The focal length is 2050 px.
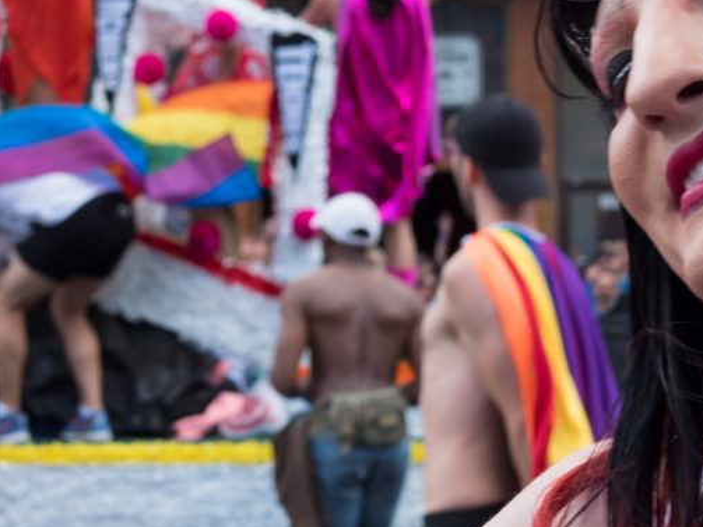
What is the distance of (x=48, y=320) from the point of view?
8.51m

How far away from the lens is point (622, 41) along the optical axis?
1423mm

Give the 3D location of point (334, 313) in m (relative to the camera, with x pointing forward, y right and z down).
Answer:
(6.86, -0.06, 0.17)

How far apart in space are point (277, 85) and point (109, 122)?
103 centimetres

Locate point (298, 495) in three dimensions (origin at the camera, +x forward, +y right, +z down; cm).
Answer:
(687, -18, 78)

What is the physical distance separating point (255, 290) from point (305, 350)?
1.36 meters

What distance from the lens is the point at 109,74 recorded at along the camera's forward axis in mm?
8765

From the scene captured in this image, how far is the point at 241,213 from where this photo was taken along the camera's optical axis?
985 cm

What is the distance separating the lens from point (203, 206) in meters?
8.82

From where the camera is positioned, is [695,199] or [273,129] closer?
[695,199]

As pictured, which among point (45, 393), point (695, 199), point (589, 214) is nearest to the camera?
point (695, 199)

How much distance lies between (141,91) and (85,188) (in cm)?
201

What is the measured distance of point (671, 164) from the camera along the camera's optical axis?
1.31 m

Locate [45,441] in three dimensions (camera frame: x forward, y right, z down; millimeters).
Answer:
(8238, -1232, 714)

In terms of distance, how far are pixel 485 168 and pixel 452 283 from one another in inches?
18.1

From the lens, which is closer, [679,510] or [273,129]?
[679,510]

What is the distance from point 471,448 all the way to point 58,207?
3717 mm

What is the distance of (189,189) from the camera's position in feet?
28.0

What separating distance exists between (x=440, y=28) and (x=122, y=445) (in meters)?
10.1

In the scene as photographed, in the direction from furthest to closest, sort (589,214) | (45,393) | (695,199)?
(589,214), (45,393), (695,199)

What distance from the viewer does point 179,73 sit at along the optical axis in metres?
9.55

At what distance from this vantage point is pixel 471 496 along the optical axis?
461cm

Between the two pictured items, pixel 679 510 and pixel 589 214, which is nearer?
pixel 679 510
